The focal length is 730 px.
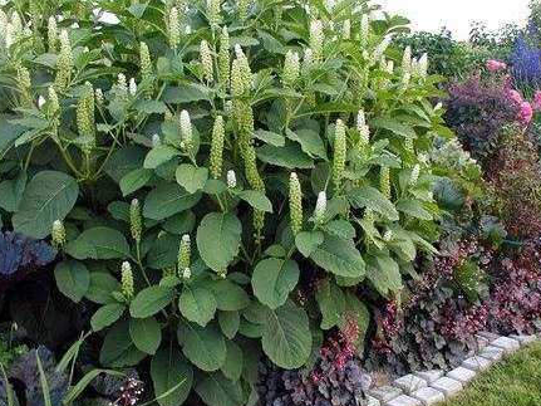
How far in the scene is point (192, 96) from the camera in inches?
102

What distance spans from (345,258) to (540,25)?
37.7ft

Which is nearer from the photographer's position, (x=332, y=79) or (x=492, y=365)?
(x=332, y=79)

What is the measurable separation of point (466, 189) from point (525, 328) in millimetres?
861

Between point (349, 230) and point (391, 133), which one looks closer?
point (349, 230)

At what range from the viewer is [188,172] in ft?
7.91

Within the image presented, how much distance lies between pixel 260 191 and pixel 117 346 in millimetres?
762

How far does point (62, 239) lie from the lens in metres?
2.58

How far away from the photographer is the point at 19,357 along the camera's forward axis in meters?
2.22

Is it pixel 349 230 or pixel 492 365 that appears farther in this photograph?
pixel 492 365

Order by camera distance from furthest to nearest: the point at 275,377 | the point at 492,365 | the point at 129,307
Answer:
the point at 492,365 → the point at 275,377 → the point at 129,307

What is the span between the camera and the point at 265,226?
2963 millimetres

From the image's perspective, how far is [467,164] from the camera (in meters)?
4.64

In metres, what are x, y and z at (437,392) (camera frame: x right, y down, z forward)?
(0.79, 0.89, 3.43)

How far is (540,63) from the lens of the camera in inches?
367

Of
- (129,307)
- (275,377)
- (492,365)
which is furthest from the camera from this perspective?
(492,365)

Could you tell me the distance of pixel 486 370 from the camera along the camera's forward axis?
3.71 m

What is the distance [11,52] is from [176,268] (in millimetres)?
961

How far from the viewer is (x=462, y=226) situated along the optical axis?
428cm

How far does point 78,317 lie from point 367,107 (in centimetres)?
149

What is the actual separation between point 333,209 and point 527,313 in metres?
2.17

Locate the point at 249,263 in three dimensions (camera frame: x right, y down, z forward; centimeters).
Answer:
(-8, 24, 285)

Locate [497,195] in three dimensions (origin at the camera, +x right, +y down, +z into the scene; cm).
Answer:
(150, -5, 480)
